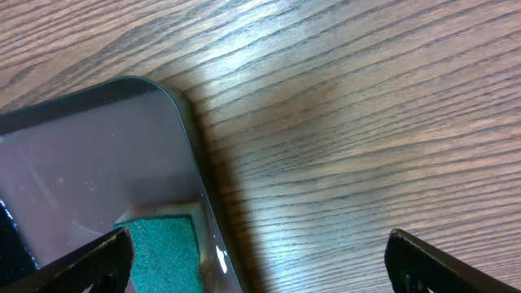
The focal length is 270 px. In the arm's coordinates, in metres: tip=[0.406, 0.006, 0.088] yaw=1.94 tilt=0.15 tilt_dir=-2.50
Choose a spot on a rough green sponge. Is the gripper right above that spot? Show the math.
Rough green sponge: at (165, 267)
Where the gripper would land: (264, 158)
Error right in the picture ≈ -0.065 m
Error up in the picture ≈ -0.068 m
Picture right, in the arm's axes = (cos(yaw), sin(yaw)) = (cos(1.94), sin(1.94)) = (-0.361, 0.933)
Picture up, in the arm's axes = (-sin(yaw), cos(yaw)) = (-0.933, -0.361)
Move = error right × picture right + error up × picture up = -0.065 × (-0.361, 0.933) + (-0.068) × (-0.933, -0.361) = (0.087, -0.036) m
New position = tip + move = (0.406, 0.006) + (0.087, -0.036) = (0.493, -0.030) m
Length of the move = √(0.087² + (-0.036)²) = 0.094 m
Lined up (within 0.02 m)? 0.094 ≥ 0.02, so no
